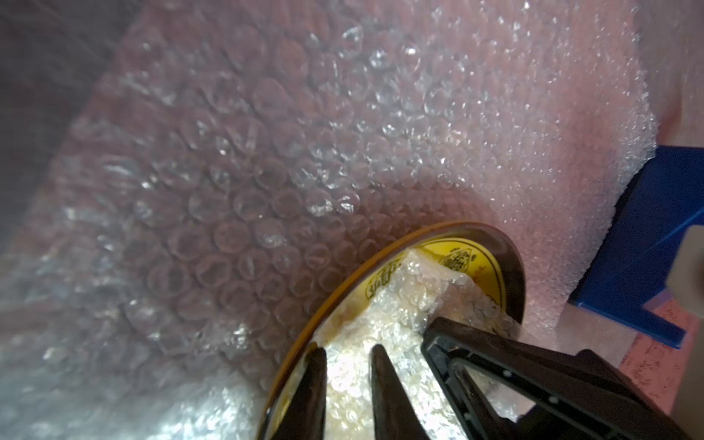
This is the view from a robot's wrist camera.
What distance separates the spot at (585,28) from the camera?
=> 133mm
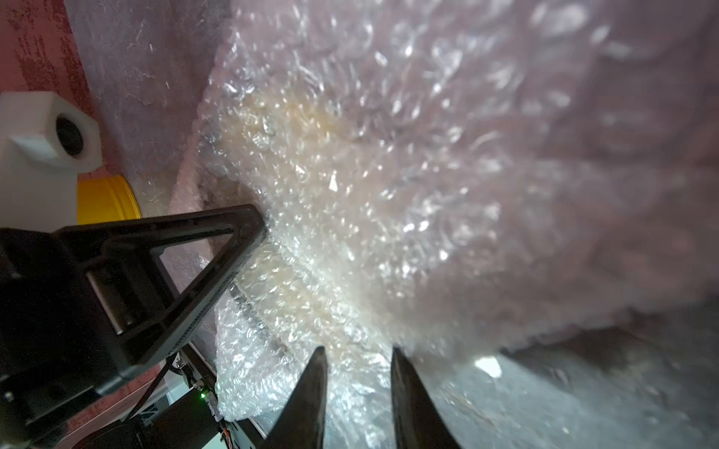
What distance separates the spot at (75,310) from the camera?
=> 102mm
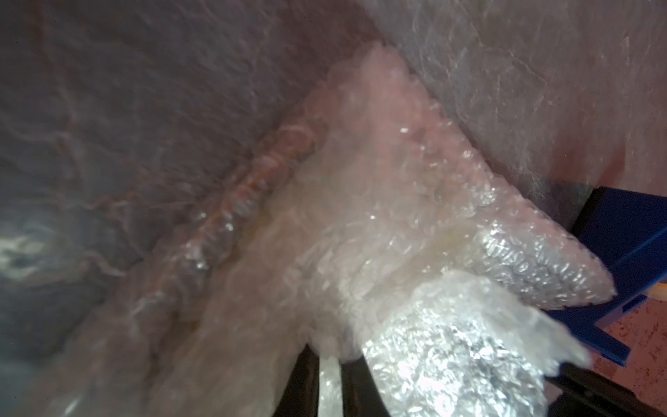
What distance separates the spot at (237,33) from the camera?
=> 64mm
